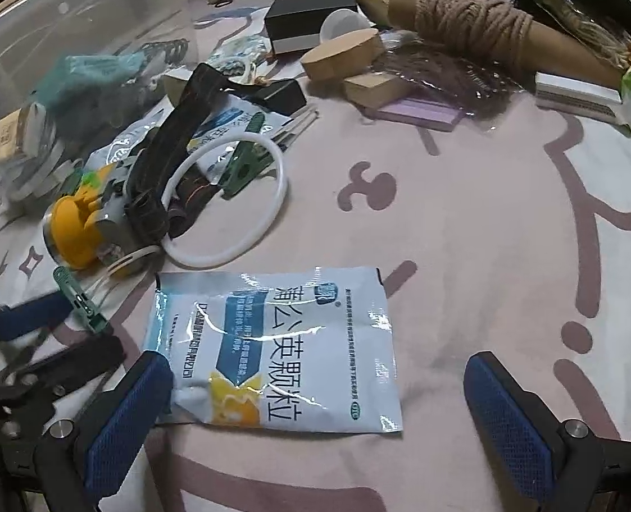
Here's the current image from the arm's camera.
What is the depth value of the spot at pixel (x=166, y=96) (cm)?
It's about 37.4 centimeters away.
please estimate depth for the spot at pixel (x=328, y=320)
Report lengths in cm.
Roughly 12.2 centimeters.
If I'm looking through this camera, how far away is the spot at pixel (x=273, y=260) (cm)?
The camera is 15.5 centimeters from the spot at pixel (x=273, y=260).
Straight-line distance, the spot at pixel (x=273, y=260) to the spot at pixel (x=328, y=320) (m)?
It's about 0.046 meters.
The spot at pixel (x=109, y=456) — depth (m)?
About 0.064 meters from the camera.
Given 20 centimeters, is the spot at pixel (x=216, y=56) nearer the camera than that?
no
